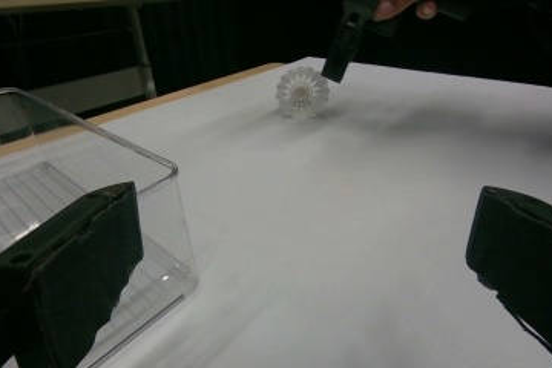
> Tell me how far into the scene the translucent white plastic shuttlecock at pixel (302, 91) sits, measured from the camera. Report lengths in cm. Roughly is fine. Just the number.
41
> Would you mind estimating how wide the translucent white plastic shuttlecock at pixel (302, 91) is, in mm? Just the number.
63
